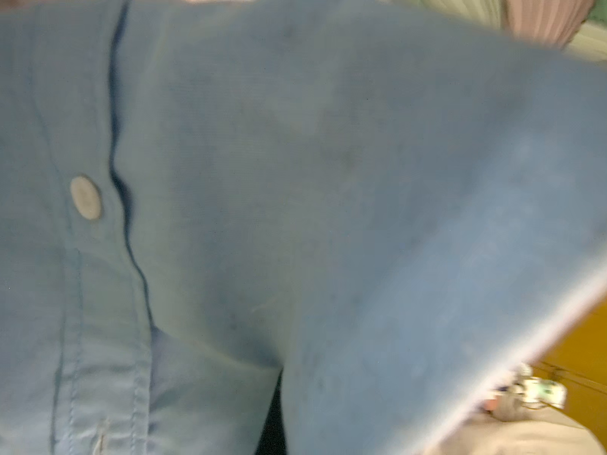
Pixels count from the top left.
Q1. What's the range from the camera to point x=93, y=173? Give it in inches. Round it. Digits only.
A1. 3

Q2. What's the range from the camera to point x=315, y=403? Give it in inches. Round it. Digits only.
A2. 3

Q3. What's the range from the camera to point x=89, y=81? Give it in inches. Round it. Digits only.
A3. 3

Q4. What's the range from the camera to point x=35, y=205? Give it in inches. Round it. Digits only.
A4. 4

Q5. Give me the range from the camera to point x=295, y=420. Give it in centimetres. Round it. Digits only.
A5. 7

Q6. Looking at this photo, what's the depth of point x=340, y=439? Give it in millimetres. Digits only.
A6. 62

